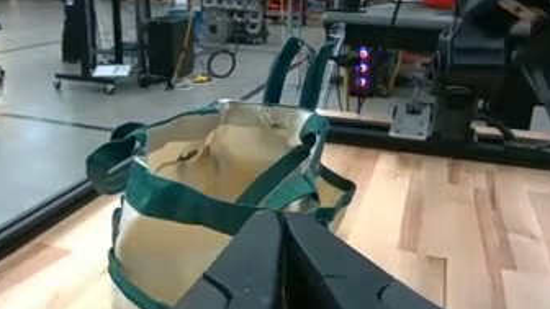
* **the spot at 426,211 or the spot at 115,76 farther away:** the spot at 115,76
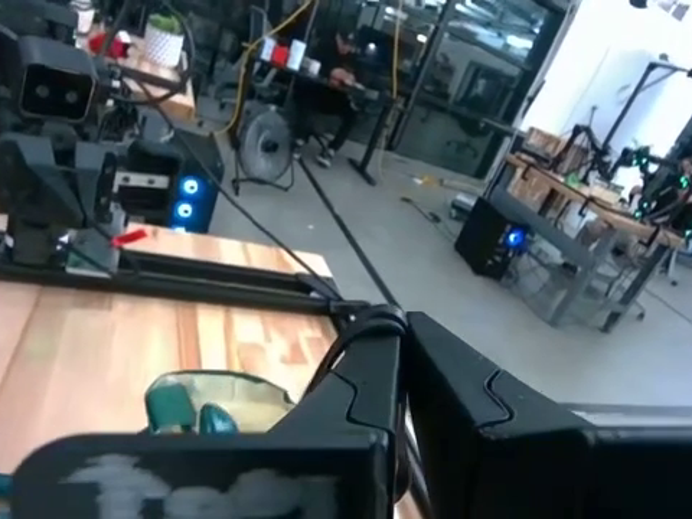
* **the spot at 378,212 or the spot at 607,90 farther away:** the spot at 607,90
